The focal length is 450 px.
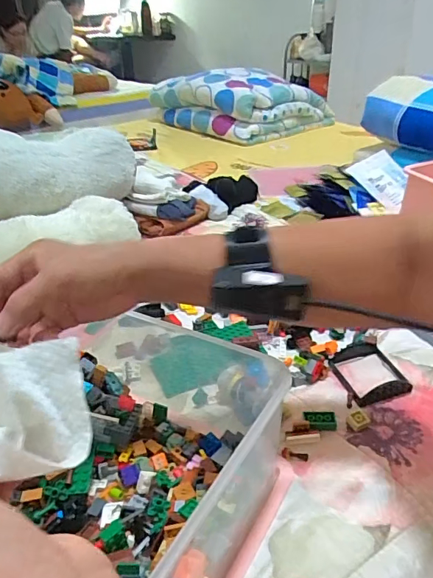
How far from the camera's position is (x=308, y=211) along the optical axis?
0.932 m

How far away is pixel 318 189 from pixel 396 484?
66.8 centimetres

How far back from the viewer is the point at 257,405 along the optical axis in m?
0.461

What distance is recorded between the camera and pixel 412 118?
94.5 centimetres

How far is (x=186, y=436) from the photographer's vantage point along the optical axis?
0.434 metres

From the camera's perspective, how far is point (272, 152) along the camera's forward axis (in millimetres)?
1404

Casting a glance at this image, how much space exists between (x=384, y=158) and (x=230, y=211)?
0.320 metres

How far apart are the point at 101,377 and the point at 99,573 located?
0.304 metres

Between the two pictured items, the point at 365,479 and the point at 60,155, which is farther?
the point at 60,155

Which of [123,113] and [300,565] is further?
[123,113]

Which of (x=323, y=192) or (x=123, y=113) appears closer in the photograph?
(x=323, y=192)

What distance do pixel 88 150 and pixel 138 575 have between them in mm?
689

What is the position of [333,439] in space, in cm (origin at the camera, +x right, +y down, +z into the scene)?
(11.2, 14.4, 43.1)

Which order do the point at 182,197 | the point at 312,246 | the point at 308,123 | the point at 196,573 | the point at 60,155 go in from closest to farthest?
the point at 196,573 → the point at 312,246 → the point at 60,155 → the point at 182,197 → the point at 308,123

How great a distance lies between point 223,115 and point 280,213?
63.1 centimetres

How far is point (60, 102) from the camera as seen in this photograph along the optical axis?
2.098 metres

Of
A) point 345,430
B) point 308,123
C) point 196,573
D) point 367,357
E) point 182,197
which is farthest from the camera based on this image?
point 308,123

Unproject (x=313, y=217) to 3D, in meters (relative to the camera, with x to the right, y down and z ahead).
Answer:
(0.198, -0.147, 0.914)

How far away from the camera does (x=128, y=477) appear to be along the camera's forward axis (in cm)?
39.1

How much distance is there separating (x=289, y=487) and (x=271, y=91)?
1.314m

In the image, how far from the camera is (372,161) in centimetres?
87.0

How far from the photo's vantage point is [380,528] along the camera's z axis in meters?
0.349

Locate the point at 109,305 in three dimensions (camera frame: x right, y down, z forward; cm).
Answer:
(-8.7, 1.3, 36.4)
